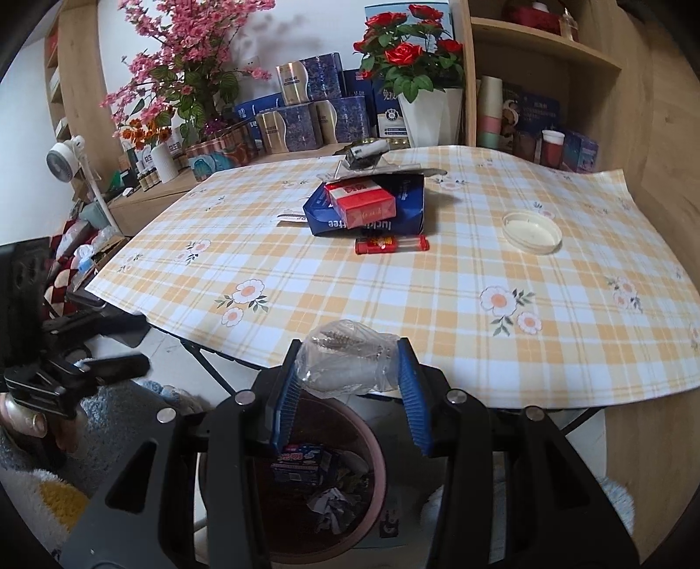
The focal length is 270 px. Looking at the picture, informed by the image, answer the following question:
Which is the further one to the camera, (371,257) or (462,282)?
(371,257)

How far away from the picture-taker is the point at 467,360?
19.8 centimetres

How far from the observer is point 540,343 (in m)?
0.192

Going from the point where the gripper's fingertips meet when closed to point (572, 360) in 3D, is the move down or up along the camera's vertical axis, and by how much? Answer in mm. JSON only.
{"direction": "down", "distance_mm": 34}

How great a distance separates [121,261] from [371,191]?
0.534m

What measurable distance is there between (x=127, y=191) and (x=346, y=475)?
5.955ft

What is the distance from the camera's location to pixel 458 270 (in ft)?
0.901

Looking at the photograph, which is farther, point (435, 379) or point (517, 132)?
point (517, 132)

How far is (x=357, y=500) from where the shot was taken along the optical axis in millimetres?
355

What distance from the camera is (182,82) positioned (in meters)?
0.717

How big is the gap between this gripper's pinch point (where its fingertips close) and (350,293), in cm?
14.5

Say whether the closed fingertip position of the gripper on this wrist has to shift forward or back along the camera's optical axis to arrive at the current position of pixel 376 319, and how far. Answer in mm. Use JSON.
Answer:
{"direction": "forward", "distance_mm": 114}

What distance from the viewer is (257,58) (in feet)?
2.594

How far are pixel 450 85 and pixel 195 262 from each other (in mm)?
654

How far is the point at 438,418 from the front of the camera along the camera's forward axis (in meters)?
0.071

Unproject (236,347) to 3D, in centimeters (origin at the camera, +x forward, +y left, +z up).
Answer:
(23.7, 10.9, -6.4)

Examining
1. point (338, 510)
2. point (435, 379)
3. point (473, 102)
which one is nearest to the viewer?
point (435, 379)

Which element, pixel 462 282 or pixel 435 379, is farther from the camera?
pixel 462 282

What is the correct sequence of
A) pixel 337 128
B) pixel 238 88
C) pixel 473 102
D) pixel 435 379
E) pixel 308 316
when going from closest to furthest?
pixel 435 379 → pixel 308 316 → pixel 473 102 → pixel 337 128 → pixel 238 88

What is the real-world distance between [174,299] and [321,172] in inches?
15.65

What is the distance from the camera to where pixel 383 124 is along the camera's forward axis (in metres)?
0.804

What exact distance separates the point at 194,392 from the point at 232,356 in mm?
699

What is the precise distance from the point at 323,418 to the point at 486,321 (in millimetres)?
289

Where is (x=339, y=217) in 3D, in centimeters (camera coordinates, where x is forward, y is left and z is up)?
(31.8, 1.3, 7.7)

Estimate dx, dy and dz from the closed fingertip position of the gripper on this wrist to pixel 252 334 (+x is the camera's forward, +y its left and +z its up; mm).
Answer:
(118, 96, -15)

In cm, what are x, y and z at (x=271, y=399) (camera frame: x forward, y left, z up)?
(7.9, 2.6, -3.8)

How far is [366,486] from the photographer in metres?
0.376
